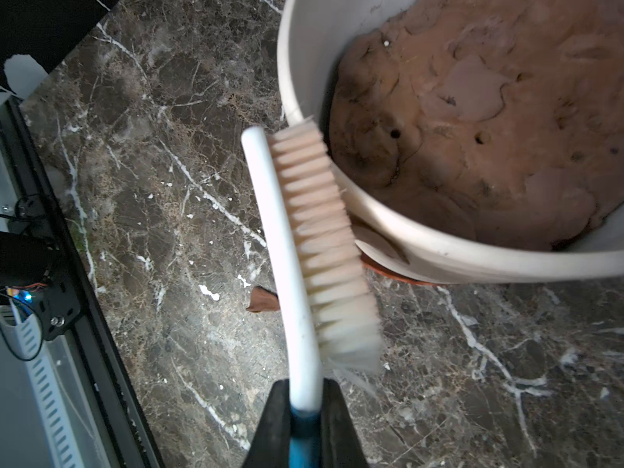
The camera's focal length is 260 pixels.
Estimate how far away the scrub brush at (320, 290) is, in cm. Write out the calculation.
Actual span ≈ 2.9 cm
Edges: (278, 297), (367, 284)
Span in pixels = √((367 - 278)² + (297 - 284)²) = 90 px
Depth = focal length · actual span / span in pixels = 260 · 2.9 / 90 = 8.4 cm
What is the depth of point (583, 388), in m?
0.21
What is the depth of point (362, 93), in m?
0.18
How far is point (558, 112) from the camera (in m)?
0.15
